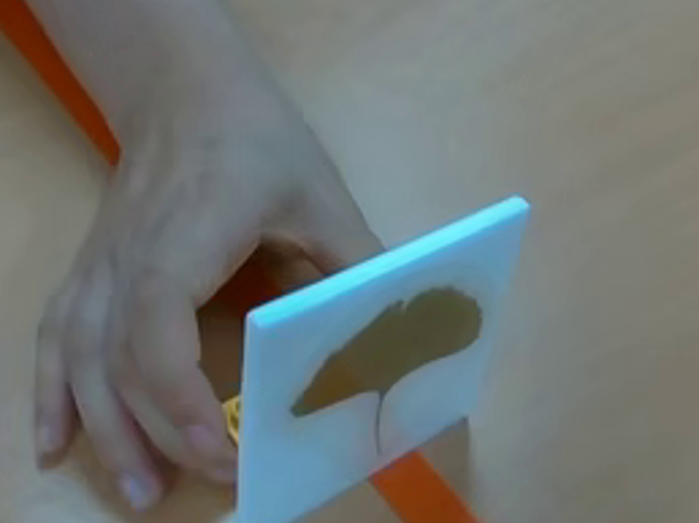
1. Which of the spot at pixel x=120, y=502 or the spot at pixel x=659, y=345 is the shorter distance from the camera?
spot at pixel x=120, y=502
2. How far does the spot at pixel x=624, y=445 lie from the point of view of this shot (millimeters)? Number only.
341
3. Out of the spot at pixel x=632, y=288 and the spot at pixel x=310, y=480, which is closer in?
spot at pixel x=310, y=480
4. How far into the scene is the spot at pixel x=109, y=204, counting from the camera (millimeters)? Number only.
345
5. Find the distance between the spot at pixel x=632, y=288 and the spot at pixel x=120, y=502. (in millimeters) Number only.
191
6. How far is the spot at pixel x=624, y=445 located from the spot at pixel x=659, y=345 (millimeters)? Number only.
43
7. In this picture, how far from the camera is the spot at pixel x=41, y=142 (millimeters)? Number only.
398
